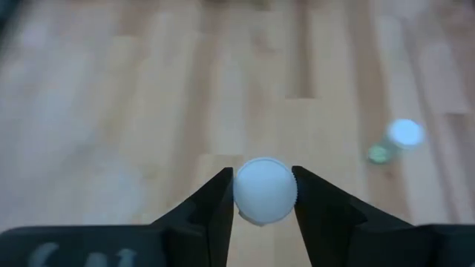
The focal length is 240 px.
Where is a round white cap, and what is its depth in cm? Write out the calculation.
Position in the image: (264, 186)
Edge pixels: (252, 159), (277, 220)
Apparent span = √((277 - 252)² + (220 - 159)²) = 66 px
True span ≈ 2.6 cm
Depth = focal length × true span / apparent span = 240 × 2.6 / 66 = 9.5 cm
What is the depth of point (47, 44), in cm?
37.8
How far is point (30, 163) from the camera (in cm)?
29.3
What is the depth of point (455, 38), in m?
0.322
